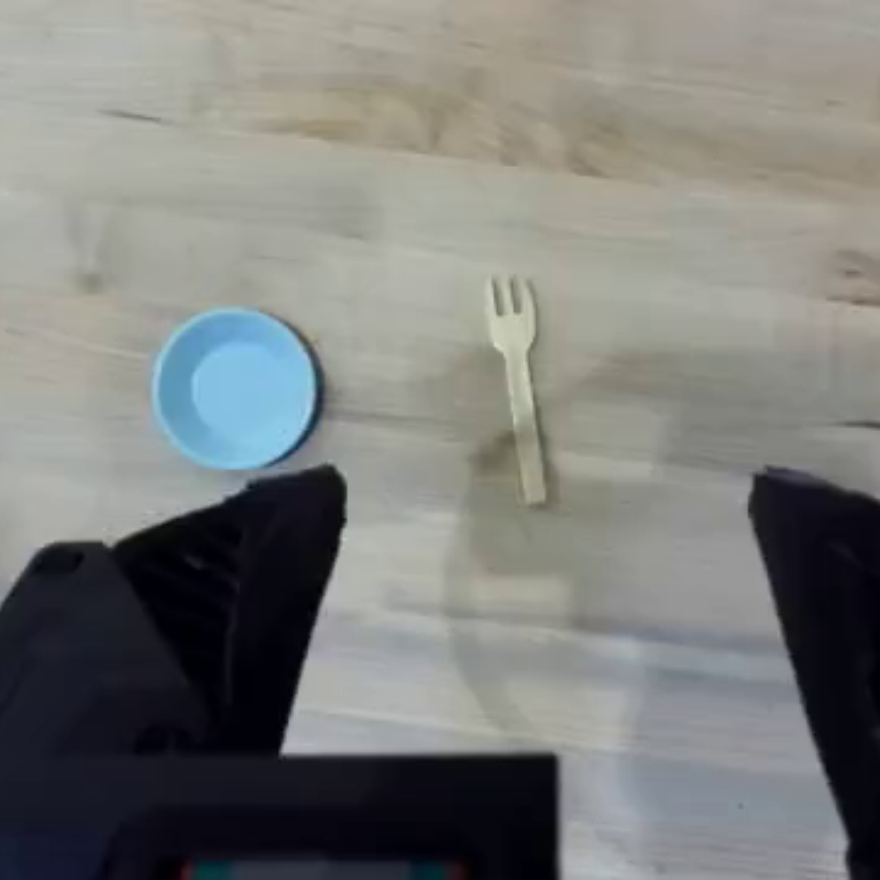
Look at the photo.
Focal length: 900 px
check: width of the light blue plate at (235, 382) < 100 mm? Answer yes or no.
Yes.
How far from the camera would you say the fork at (509, 294) is?
440 mm.
